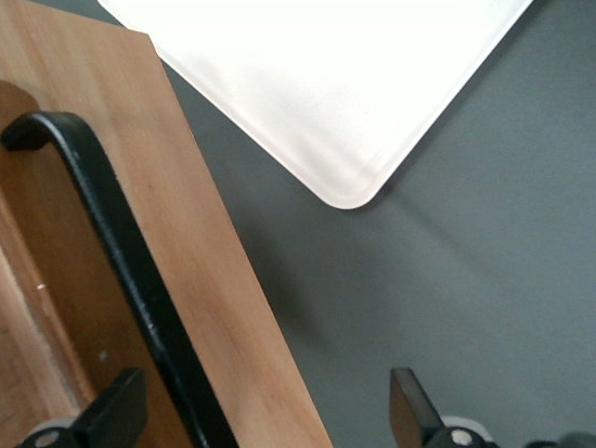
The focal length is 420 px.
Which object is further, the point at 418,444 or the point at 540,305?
the point at 540,305

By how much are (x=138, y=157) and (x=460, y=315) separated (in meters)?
0.287

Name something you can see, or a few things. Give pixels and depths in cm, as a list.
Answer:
- beige tray (327, 69): 35.7 cm

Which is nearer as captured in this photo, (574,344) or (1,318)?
(1,318)

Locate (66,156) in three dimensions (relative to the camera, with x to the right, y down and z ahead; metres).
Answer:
(-0.077, -0.022, 0.137)

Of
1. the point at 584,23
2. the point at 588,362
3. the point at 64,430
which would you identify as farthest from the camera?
the point at 588,362

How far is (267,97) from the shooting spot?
38.5 centimetres

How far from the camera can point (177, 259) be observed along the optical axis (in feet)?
0.653

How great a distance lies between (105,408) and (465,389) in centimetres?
34.1

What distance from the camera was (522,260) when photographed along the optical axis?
0.327 m

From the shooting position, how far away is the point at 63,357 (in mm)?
144

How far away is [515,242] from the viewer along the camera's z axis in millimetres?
326

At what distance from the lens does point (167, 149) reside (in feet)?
0.730

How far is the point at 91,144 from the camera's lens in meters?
0.144

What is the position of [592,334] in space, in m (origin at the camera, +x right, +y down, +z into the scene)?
(0.223, 0.084, 0.317)

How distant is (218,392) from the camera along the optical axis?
188 mm

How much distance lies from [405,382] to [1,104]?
17.8 centimetres

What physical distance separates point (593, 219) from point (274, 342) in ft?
0.805
